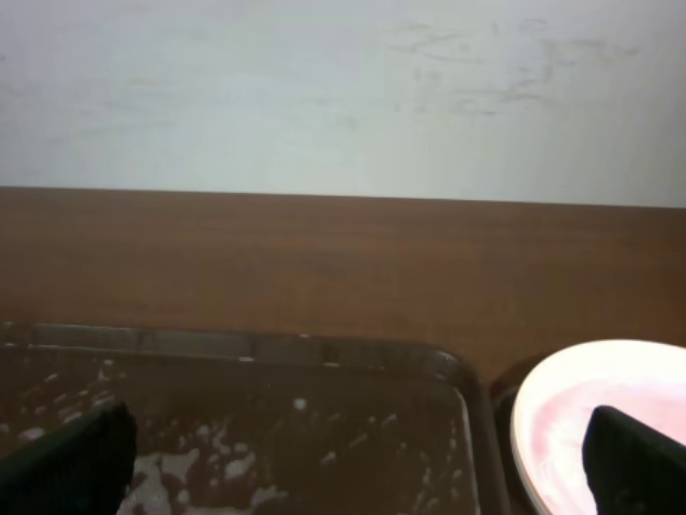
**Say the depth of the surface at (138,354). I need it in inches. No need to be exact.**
roughly 14 in

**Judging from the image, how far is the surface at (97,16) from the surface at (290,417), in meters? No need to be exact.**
roughly 0.53 m

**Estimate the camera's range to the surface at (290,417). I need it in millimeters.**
roughly 309 mm

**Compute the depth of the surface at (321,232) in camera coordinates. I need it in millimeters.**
roughly 550 mm

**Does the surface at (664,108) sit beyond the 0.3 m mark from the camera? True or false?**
true

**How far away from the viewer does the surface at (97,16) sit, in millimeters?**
roughly 558 mm

